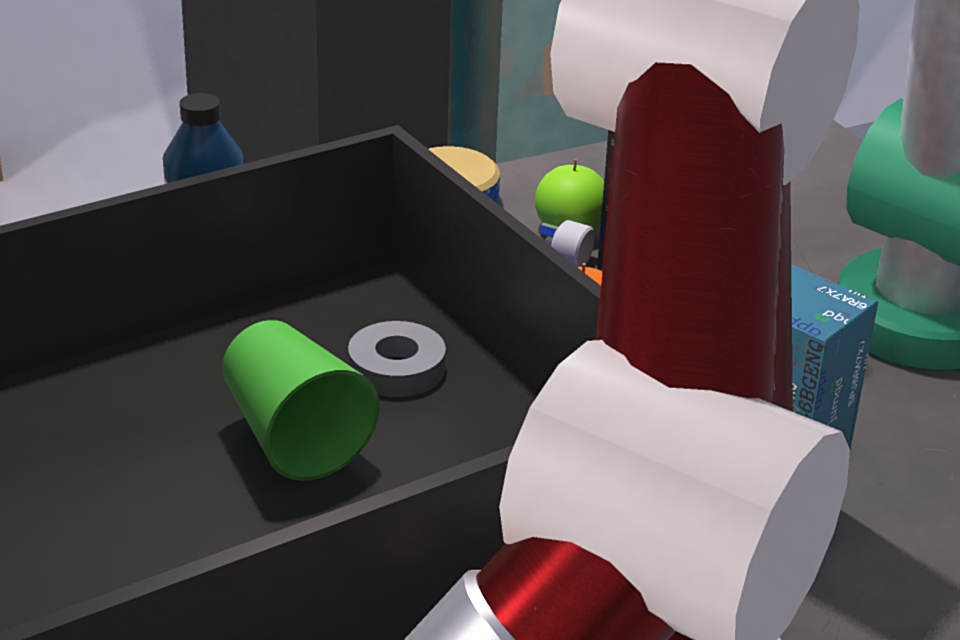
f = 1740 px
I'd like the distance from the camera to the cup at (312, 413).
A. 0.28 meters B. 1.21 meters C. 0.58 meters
B
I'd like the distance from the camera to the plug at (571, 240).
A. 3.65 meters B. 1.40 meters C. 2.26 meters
B
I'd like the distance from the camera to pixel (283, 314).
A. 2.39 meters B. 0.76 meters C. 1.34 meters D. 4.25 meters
C
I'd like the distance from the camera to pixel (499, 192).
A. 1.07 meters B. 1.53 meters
B
